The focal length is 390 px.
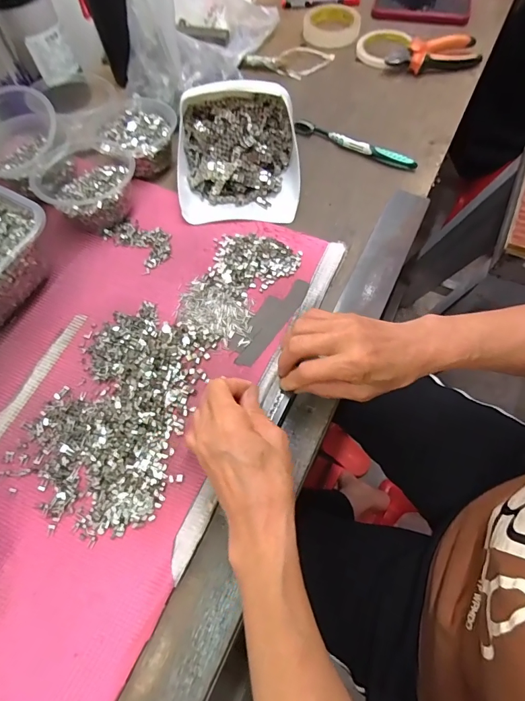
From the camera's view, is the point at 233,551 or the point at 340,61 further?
the point at 340,61

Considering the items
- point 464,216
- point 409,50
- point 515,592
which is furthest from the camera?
point 464,216

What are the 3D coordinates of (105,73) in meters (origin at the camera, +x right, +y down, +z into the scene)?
(-0.270, -0.476, 0.666)

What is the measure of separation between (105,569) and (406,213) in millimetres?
498

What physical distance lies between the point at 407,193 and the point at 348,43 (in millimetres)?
373

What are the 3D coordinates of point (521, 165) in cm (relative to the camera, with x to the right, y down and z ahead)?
(43.2, -30.7, 64.4)

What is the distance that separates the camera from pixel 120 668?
0.974 feet

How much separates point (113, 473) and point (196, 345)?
14.7cm

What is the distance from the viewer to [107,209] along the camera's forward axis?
0.46 meters

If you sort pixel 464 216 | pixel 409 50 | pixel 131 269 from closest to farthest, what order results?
pixel 131 269
pixel 409 50
pixel 464 216

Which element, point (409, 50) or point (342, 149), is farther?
point (409, 50)

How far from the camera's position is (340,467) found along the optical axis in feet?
3.29

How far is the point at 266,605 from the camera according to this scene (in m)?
0.25

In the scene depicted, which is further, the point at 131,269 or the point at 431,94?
the point at 431,94

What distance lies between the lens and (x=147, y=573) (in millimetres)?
323

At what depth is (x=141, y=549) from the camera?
1.085 ft

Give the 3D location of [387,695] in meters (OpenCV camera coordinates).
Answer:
(0.140, 0.385, 0.433)

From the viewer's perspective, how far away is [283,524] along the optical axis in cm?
26.8

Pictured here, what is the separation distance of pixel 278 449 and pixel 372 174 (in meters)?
0.42

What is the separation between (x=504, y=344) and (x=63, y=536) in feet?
1.38

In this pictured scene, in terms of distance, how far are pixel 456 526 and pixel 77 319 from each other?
477 mm

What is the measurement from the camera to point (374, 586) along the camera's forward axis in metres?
0.50

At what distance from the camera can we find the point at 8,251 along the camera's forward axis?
1.279 feet
